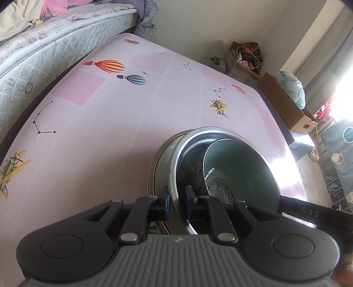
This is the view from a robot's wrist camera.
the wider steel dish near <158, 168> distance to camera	16 centimetres.
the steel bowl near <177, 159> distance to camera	15 centimetres.
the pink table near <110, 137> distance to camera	22 centimetres.
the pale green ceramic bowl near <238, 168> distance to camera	21 centimetres.
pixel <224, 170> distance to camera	21 centimetres.
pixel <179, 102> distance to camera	33 centimetres.
